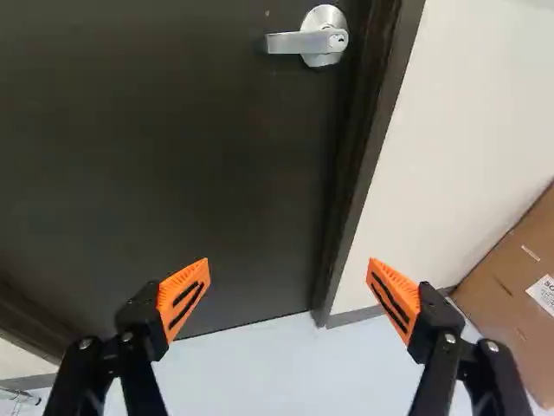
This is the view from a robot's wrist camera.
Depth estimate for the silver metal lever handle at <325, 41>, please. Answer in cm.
29.6
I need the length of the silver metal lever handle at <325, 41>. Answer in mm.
123
